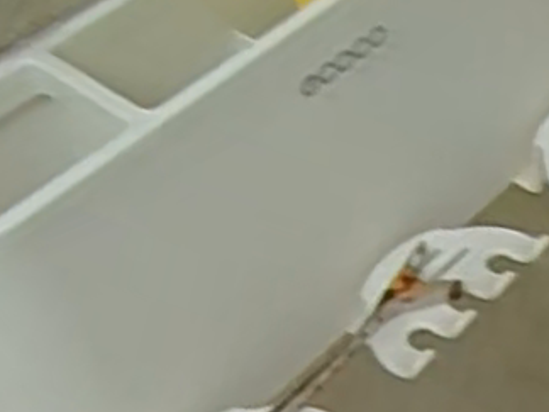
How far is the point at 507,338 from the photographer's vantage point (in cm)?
56.1

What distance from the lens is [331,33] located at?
0.297 metres

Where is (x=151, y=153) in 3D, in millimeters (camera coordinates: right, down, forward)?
(-26, -12, 270)

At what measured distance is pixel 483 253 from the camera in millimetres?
341

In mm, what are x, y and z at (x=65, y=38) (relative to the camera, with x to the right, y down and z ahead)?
(-50, -41, 299)

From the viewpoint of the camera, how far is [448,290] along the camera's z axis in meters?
0.333

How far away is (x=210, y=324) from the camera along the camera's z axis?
30.9 cm

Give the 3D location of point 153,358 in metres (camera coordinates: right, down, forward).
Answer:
(-0.029, 0.037, 0.301)

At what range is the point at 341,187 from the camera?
12.69 inches

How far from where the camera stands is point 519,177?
0.388 m

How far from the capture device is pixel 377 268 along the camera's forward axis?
34.4cm

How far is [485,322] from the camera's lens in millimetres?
544
